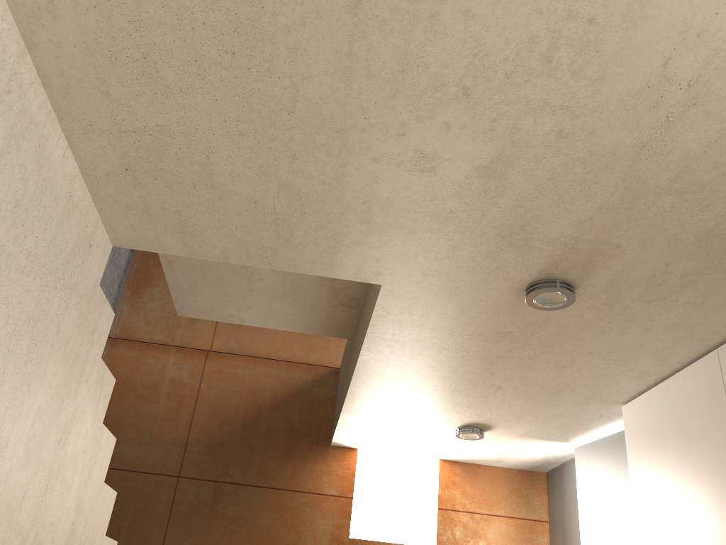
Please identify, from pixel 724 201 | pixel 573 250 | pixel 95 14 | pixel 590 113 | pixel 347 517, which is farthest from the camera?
pixel 347 517

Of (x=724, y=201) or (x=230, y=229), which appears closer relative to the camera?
(x=724, y=201)

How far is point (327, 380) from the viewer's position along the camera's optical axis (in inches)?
188

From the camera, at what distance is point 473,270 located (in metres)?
2.21

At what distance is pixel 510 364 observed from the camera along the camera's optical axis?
9.55 feet

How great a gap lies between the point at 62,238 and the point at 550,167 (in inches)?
55.8

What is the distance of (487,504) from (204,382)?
7.31 feet

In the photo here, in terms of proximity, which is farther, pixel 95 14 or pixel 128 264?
pixel 128 264

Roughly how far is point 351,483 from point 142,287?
226 centimetres

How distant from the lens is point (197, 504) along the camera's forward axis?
424 centimetres

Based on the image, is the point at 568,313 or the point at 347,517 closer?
the point at 568,313

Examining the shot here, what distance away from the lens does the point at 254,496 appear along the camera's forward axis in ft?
14.1

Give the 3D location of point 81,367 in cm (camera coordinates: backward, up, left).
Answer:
(-216, -33, 97)

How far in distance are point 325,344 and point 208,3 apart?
3845 mm

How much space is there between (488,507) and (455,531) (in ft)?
0.99

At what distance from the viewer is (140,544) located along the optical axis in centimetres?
408

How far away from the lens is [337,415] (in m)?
4.14

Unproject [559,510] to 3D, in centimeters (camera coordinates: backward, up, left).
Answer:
(-430, -163, -135)

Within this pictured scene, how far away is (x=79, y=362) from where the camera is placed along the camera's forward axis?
7.03 ft

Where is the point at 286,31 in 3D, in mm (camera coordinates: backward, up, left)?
(-1388, 531, 168)

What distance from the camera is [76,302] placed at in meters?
2.04

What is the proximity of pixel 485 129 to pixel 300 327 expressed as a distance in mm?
2135

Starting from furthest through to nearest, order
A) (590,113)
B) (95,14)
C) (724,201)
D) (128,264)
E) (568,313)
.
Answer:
(128,264)
(568,313)
(724,201)
(590,113)
(95,14)
